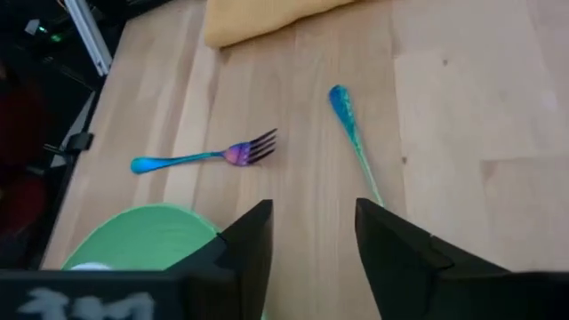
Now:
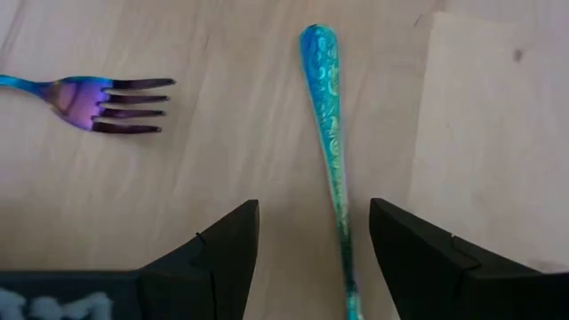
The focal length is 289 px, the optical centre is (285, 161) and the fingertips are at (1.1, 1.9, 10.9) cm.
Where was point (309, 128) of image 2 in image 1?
[343, 140]
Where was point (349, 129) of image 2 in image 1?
[363, 134]
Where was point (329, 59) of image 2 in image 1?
[345, 100]
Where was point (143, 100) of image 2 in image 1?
[264, 142]
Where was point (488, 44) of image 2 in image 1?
[427, 64]
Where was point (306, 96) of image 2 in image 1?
[338, 123]
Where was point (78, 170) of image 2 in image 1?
[242, 186]
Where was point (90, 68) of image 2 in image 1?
[240, 138]
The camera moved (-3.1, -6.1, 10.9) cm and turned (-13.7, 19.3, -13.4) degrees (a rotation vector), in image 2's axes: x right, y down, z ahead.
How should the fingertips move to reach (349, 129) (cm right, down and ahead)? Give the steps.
In image 1: (363, 134)
Lens distortion: small
With the camera's turn undone = (363, 134) rotated by (13.7, -19.3, 13.4) degrees = (278, 72)
Parallax in x = 278 - 349 = -71 px
Pixels from centre = 278 - 285 = -7 px
Depth = (focal length × move right - pixels from centre × move ahead) / parallax = (289 × (-3.1) - (-7) × 10.9) / (-71) = (-895.9 - (-76.3)) / (-71) = -819.6 / (-71) = 11.5 cm
Right of the camera = (x - centre x) × depth / focal length = (349 - 285) × 11.5 / 289 = 2.5 cm
Down from the camera = (y - centre y) × depth / focal length = (129 - 161) × 11.5 / 289 = -1.3 cm
From the fingertips = (right, down, depth) - fingertips = (2.5, -1.3, 11.5) - (1.1, 1.9, 10.9) = (1.4, -3.2, 0.6) cm
Between the fingers? no
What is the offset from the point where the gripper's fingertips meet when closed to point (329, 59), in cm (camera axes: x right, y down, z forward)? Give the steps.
In image 1: (345, 100)
Lens distortion: small
With the camera's turn undone = (345, 100) rotated by (13.7, -19.3, 13.4) degrees = (270, 30)
Parallax in x = 270 - 329 = -59 px
Pixels from centre = 270 - 285 = -15 px
Depth = (focal length × move right - pixels from centre × move ahead) / parallax = (289 × (-3.1) - (-15) × 10.9) / (-59) = (-895.9 - (-163.5)) / (-59) = -732.4 / (-59) = 12.4 cm
Right of the camera = (x - centre x) × depth / focal length = (329 - 285) × 12.4 / 289 = 1.9 cm
Down from the camera = (y - centre y) × depth / focal length = (59 - 161) × 12.4 / 289 = -4.4 cm
From the fingertips = (right, down, depth) - fingertips = (1.9, -4.4, 12.4) - (1.1, 1.9, 10.9) = (0.8, -6.3, 1.5) cm
Between the fingers? no
